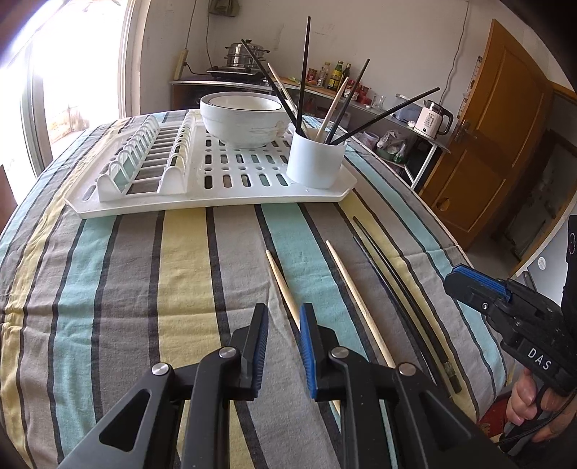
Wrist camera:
The white dish rack at (231, 180) has a depth from the camera of 25 centimeters.
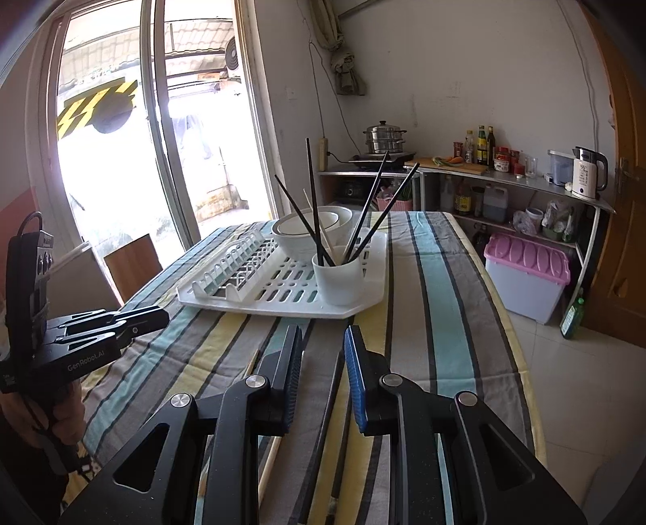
The spot at pixel (493, 203) has a depth from the camera of 120 centimeters.
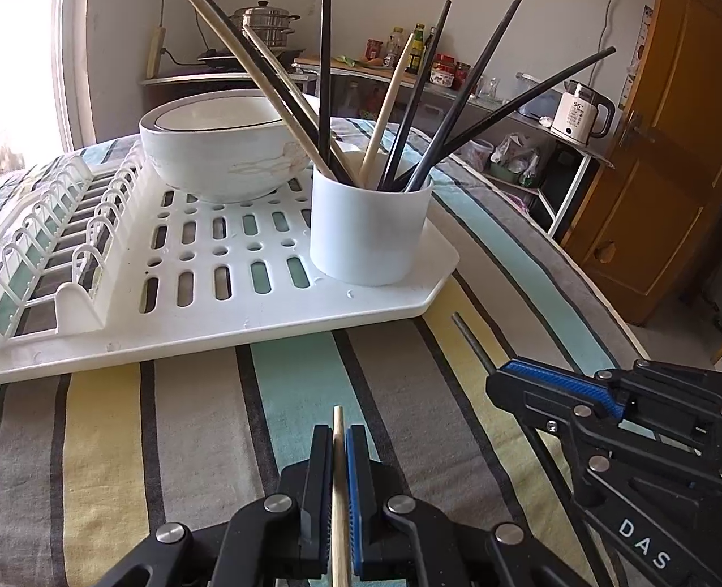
The white bowl at (222, 148) has a depth from the camera of 20 centimeters.
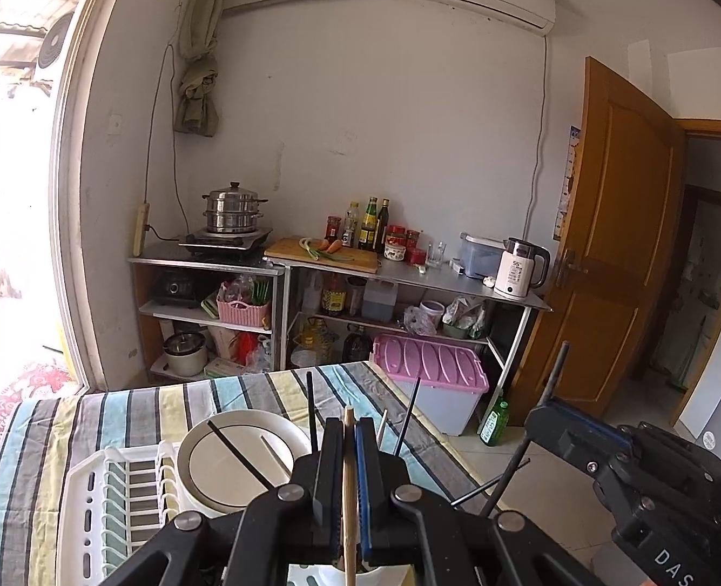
The spot at pixel (393, 527) has a depth from the camera of 6 centimeters.
